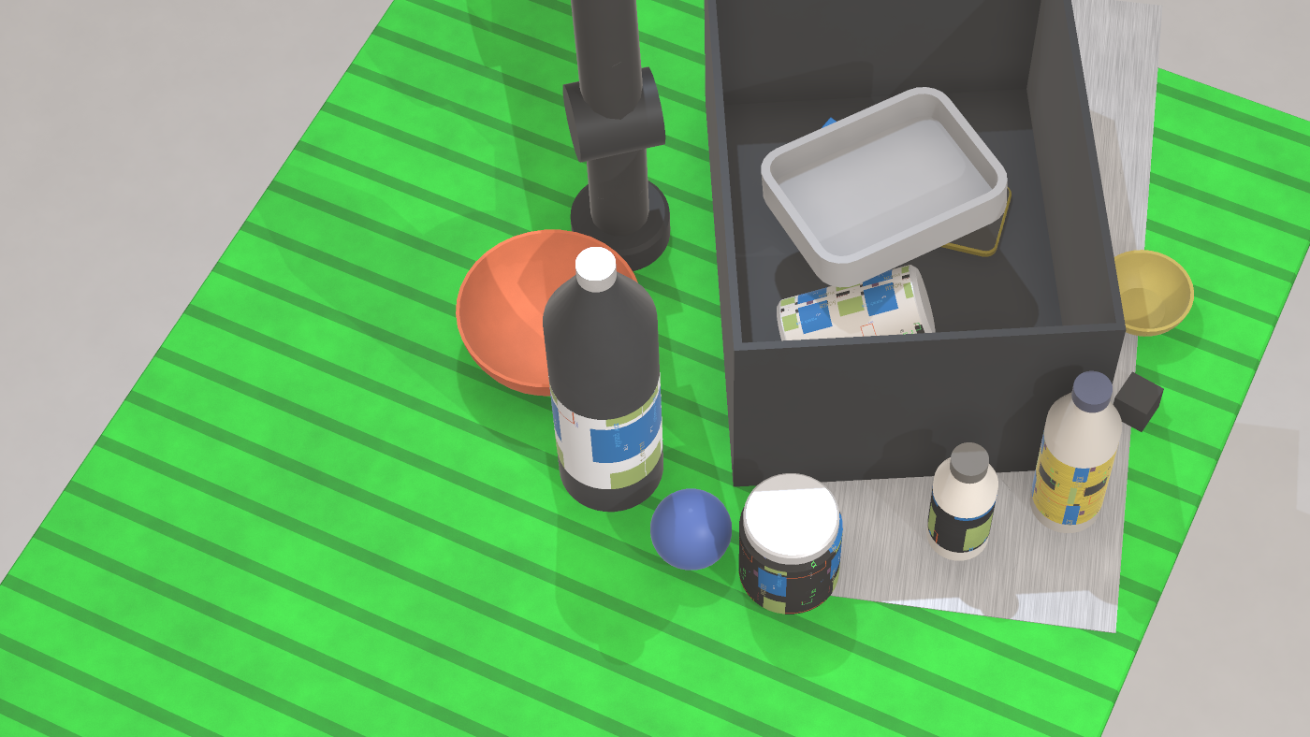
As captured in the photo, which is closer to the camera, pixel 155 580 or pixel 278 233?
pixel 155 580

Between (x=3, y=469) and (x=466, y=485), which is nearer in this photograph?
(x=466, y=485)

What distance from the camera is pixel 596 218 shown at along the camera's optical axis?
225.8cm

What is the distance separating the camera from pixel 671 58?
7.893 ft

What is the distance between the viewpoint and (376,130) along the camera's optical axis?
7.780 feet

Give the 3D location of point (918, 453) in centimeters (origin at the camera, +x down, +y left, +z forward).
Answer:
(7.0, -21.7, 213.8)

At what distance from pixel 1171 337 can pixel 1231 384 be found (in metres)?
0.067

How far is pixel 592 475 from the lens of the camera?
2114mm

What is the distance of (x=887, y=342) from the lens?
6.513 ft

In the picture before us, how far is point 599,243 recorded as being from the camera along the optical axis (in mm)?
2228

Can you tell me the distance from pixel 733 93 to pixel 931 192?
0.830 feet

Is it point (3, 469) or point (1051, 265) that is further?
point (3, 469)

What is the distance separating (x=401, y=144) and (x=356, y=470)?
338mm

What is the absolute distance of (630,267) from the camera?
89.56 inches

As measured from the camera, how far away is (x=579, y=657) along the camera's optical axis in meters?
2.098

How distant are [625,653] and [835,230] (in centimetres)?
39.5

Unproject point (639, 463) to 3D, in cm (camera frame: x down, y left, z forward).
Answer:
(7.7, 1.3, 211.0)
